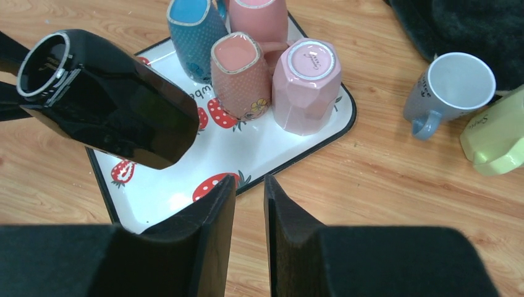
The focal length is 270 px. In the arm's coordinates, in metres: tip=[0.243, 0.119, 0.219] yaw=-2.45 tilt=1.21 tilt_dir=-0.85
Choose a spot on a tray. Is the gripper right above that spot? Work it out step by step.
Tray: at (248, 150)
Spot straight below the gripper: (264, 216)
Error right in the picture ~ -0.022 m
Error up in the picture ~ 0.087 m
Picture right, in the arm's axes = (cos(yaw), sin(yaw)) = (cos(-2.45), sin(-2.45)) = (-0.770, -0.638)
Picture up, in the arm's axes = (-sin(yaw), cos(yaw)) = (0.638, -0.770)
Move = error right * picture right + error up * picture up = -0.022 * (-0.770, -0.638) + 0.087 * (0.638, -0.770) = (0.072, -0.053) m
New position = tip + move = (0.243, 0.119) + (0.072, -0.053) = (0.315, 0.066) m
Distance to move = sqrt(0.072**2 + (-0.053)**2) = 0.089 m
Lined up (within 0.02 m)? 0.089 >= 0.02, so no
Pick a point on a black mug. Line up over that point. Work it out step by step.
Black mug: at (97, 95)
Spot straight below the gripper: (264, 216)
Error right in the picture ~ -0.099 m
Error up in the picture ~ 0.056 m
Picture right, in the arm's axes = (cos(yaw), sin(yaw)) = (cos(-2.45), sin(-2.45)) = (-0.770, -0.638)
Picture up, in the arm's axes = (-sin(yaw), cos(yaw)) = (0.638, -0.770)
Move = error right * picture right + error up * picture up = -0.099 * (-0.770, -0.638) + 0.056 * (0.638, -0.770) = (0.112, 0.020) m
New position = tip + move = (0.243, 0.119) + (0.112, 0.020) = (0.355, 0.139) m
Distance to move = sqrt(0.112**2 + 0.020**2) = 0.114 m
Lined up before the move (within 0.02 m)? 0.114 >= 0.02, so no
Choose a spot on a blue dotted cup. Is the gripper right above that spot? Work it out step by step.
Blue dotted cup: at (195, 20)
Spot straight below the gripper: (264, 216)
Error right in the picture ~ -0.074 m
Error up in the picture ~ 0.207 m
Picture right, in the arm's axes = (cos(yaw), sin(yaw)) = (cos(-2.45), sin(-2.45)) = (-0.770, -0.638)
Picture up, in the arm's axes = (-sin(yaw), cos(yaw)) = (0.638, -0.770)
Move = error right * picture right + error up * picture up = -0.074 * (-0.770, -0.638) + 0.207 * (0.638, -0.770) = (0.189, -0.112) m
New position = tip + move = (0.243, 0.119) + (0.189, -0.112) = (0.432, 0.007) m
Distance to move = sqrt(0.189**2 + (-0.112)**2) = 0.220 m
Lined up (within 0.02 m)? 0.220 >= 0.02, so no
